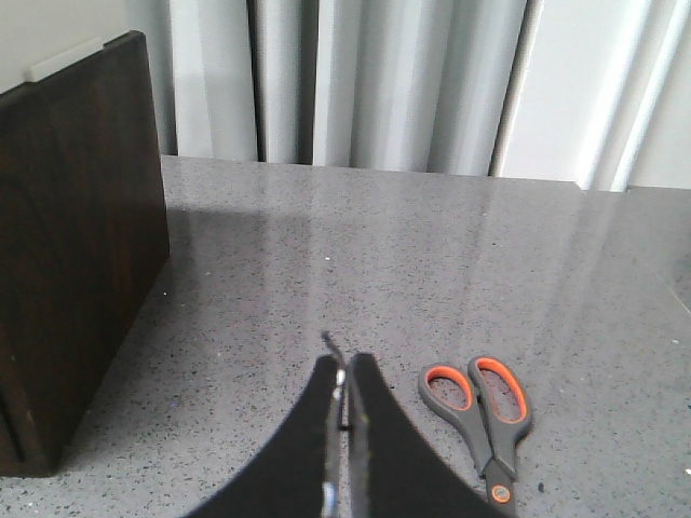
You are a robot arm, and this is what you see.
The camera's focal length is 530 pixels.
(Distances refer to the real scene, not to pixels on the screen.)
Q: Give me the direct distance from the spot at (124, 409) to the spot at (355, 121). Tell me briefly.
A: Straight line: 49 cm.
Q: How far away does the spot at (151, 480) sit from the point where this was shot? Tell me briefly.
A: The depth is 32 cm.
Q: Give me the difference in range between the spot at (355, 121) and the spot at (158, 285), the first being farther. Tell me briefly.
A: Looks like 24 cm.
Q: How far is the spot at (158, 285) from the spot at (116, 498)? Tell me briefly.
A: Approximately 21 cm.
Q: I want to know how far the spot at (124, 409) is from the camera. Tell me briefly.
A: About 36 cm from the camera.
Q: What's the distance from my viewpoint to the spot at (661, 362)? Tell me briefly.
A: I'd say 44 cm.
